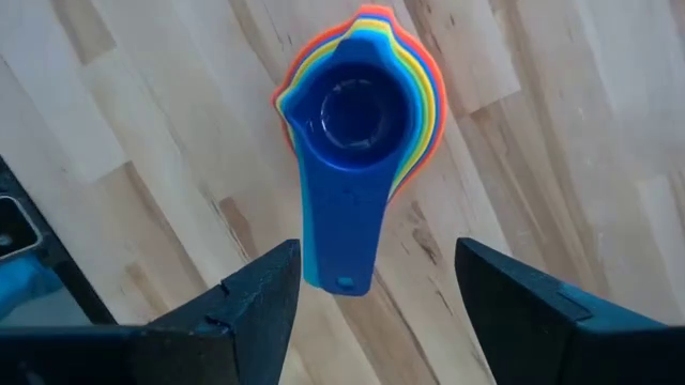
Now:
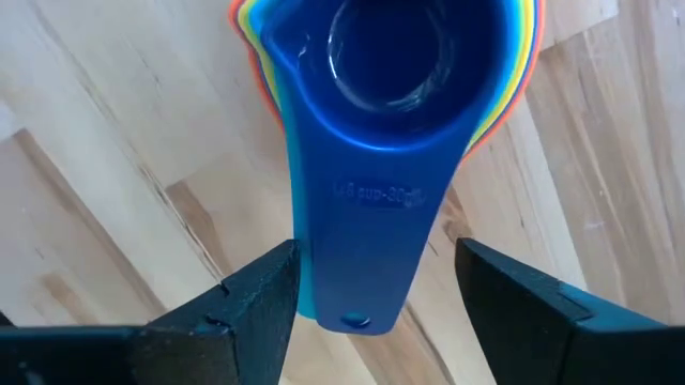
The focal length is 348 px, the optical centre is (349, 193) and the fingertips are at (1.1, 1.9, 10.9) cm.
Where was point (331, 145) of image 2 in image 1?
[324, 169]
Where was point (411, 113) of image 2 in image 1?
[367, 150]
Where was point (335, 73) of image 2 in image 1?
[325, 128]
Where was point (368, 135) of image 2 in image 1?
[345, 163]
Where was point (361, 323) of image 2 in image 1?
[348, 286]
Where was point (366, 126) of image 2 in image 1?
[344, 158]
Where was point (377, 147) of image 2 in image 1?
[349, 169]
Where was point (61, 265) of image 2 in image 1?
[140, 258]
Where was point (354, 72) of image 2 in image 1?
[339, 131]
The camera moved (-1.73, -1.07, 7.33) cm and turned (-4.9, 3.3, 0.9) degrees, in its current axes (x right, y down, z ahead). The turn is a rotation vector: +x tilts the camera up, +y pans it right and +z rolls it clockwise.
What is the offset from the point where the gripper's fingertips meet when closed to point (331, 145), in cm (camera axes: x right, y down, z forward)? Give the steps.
Match in image 1: (324, 169)
Lens distortion: small
Corrected for the turn = (324, 169) rotated by (4.9, -3.3, -0.9) degrees = (303, 139)
Parallax in x = 303 - 331 = -28 px
Pixels from centre = 303 - 349 = -46 px
Depth = (focal length · move right - pixels from centre · move ahead) / parallax = (348 · (-1.73) - (-46) · 7.33) / (-28) = (-602.04 - (-337.18)) / (-28) = -264.86 / (-28) = 9.5 cm
Right of the camera = (x - centre x) · depth / focal length = (331 - 349) · 9.5 / 348 = -0.5 cm
Down from the camera = (y - centre y) · depth / focal length = (145 - 193) · 9.5 / 348 = -1.3 cm
From the fingertips = (right, down, depth) - fingertips = (-0.5, -1.3, 9.5) - (1.1, 1.9, 10.9) = (-1.6, -3.2, -1.4) cm
If I closed now, would that point be between the fingertips? no
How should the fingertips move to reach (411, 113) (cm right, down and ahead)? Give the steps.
Match in image 1: (367, 150)
Lens distortion: small
Corrected for the turn = (367, 150) rotated by (4.9, -3.3, -0.9) degrees = (346, 119)
Parallax in x = 346 - 411 = -65 px
Pixels from centre = 346 - 349 = -3 px
Depth = (focal length · move right - pixels from centre · move ahead) / parallax = (348 · (-1.73) - (-3) · 7.33) / (-65) = (-602.04 - (-21.99)) / (-65) = -580.05 / (-65) = 8.9 cm
Right of the camera = (x - centre x) · depth / focal length = (411 - 349) · 8.9 / 348 = 1.6 cm
Down from the camera = (y - centre y) · depth / focal length = (113 - 193) · 8.9 / 348 = -2.0 cm
From the fingertips = (right, down, depth) - fingertips = (1.6, -2.0, 8.9) - (1.1, 1.9, 10.9) = (0.5, -3.9, -2.0) cm
If I closed now, would that point be between the fingertips? no
